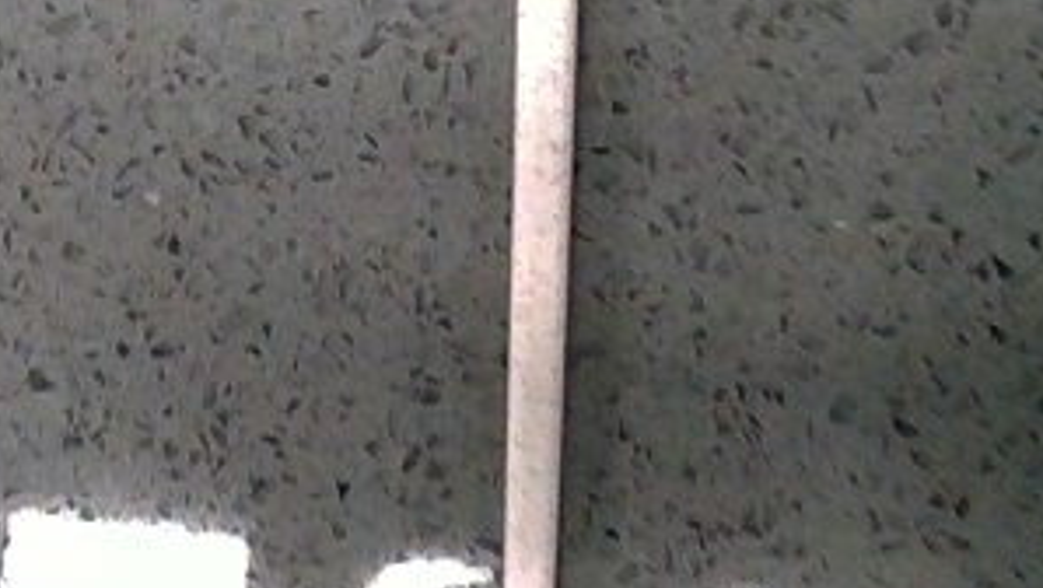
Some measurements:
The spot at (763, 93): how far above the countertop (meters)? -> 0.000
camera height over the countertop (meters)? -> 0.168
